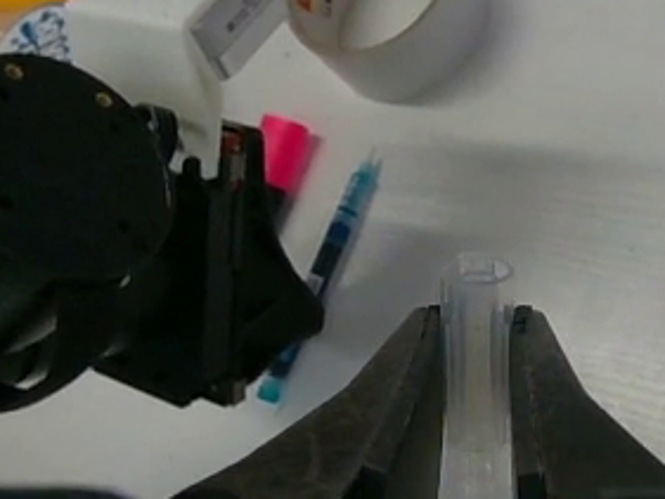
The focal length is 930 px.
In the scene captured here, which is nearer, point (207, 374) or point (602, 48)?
point (207, 374)

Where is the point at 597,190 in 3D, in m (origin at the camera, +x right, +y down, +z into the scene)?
(0.110, -0.025, 0.376)

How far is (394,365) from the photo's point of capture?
0.118 m

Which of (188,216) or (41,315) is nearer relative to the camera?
(41,315)

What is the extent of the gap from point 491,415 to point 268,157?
32.5 centimetres

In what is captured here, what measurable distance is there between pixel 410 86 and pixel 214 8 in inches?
6.05

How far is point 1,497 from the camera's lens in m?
0.038

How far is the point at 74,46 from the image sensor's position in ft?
1.012

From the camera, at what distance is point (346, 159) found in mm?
445

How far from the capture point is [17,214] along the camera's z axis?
211 millimetres

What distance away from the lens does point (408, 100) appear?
437 mm

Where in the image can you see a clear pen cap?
(476,282)

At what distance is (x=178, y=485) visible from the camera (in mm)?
439

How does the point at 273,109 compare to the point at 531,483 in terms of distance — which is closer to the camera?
the point at 531,483

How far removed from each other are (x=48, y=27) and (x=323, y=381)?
212mm

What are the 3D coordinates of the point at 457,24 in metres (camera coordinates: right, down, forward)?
(0.055, -0.100, 0.406)

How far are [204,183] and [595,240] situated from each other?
160 mm

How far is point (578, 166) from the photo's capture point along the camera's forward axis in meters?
0.383
